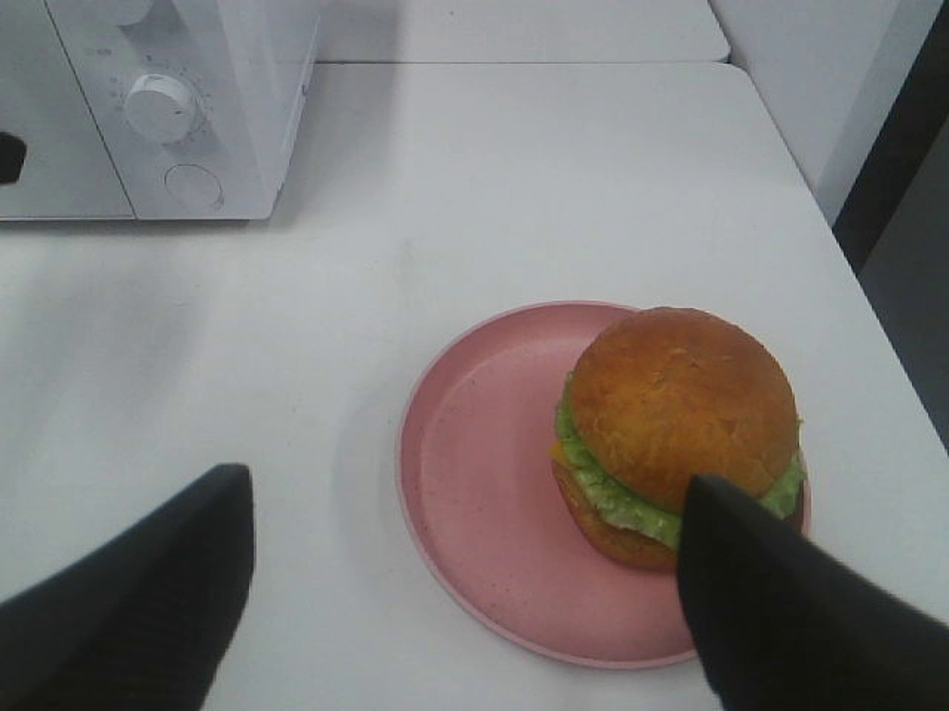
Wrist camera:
The pink plate at 475,446 sits eleven inches from the gripper's fingertips.
Relative to my fingers, the burger at 682,408 is on my right.
The gripper's remaining advance to be level with the burger at 682,408 is seven inches.
